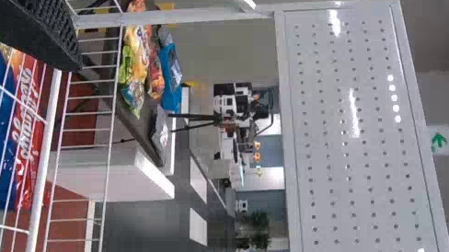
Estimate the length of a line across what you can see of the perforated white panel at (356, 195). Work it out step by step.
Physical span ≈ 19.0 cm
Edges: (286, 200), (439, 190)
Apparent span = √((439 - 286)² + (200 - 190)²) = 153 px
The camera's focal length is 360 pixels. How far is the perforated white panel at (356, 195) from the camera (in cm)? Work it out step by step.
Distance from the camera = focal length × physical span / apparent span = 360 × 19.0 / 153 = 44.7 cm
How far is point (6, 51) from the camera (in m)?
0.474
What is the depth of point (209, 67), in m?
2.486
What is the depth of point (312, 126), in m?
0.493
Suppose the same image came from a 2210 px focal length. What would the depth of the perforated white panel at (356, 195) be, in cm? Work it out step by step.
Distance from the camera = focal length × physical span / apparent span = 2210 × 19.0 / 153 = 274.4 cm
